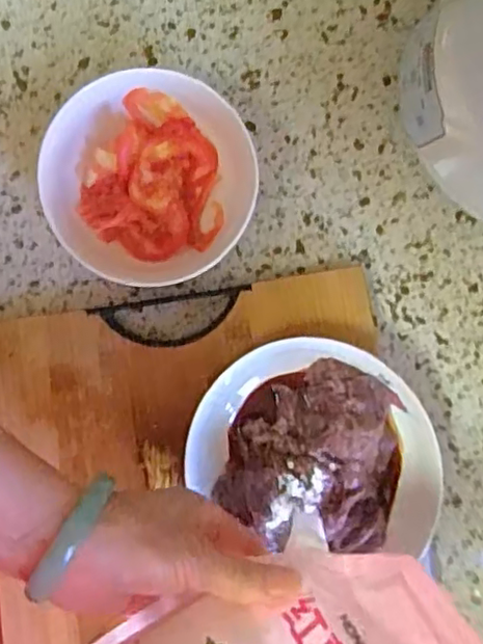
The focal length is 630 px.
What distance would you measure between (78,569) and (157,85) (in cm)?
30.0

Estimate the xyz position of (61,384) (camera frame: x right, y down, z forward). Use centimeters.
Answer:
(-12.9, 3.9, 45.8)

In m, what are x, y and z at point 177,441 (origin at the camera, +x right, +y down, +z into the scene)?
(-0.048, 0.077, 0.471)

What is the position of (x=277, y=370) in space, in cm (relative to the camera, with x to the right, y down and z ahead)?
(2.3, 2.7, 46.5)

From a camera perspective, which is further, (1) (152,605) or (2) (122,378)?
(2) (122,378)

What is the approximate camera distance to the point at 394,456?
1.544 ft

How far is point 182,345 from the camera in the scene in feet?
1.547

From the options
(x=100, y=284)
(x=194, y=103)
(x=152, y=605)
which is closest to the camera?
(x=152, y=605)

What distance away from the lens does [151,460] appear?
468 millimetres

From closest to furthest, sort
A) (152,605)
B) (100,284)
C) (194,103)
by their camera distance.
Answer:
(152,605) < (194,103) < (100,284)

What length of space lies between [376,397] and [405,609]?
130 mm

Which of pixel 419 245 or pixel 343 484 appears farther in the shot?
pixel 419 245

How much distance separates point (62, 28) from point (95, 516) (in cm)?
36.6

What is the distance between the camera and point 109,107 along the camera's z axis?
44.6cm

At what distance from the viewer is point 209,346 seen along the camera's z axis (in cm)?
47.0

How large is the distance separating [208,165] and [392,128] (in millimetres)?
157

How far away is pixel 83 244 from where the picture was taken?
0.457 m

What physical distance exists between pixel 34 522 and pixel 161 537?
0.213ft

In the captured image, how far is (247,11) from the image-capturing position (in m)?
0.483

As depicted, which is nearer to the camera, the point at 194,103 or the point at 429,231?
the point at 194,103

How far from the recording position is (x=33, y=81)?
47.1cm

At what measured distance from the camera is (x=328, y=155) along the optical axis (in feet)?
1.633
